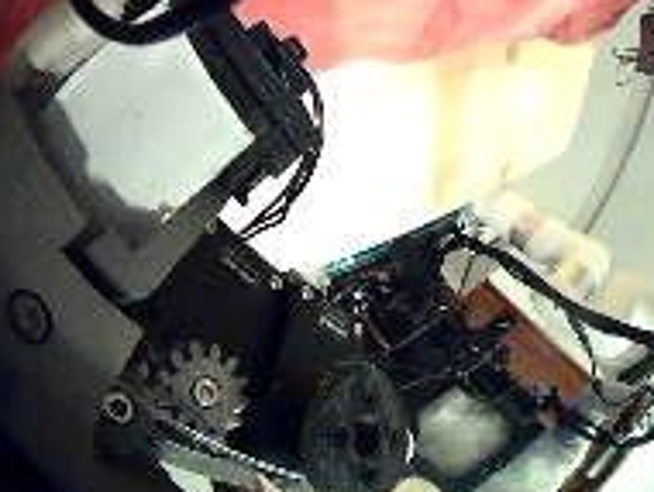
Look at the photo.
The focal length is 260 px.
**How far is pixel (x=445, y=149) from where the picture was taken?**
13 inches

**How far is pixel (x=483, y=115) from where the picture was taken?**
12 inches

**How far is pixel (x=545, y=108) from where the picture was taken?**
14 inches

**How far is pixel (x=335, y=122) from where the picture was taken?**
9 inches

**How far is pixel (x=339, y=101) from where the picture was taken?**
9 inches

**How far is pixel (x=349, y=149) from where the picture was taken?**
11 inches

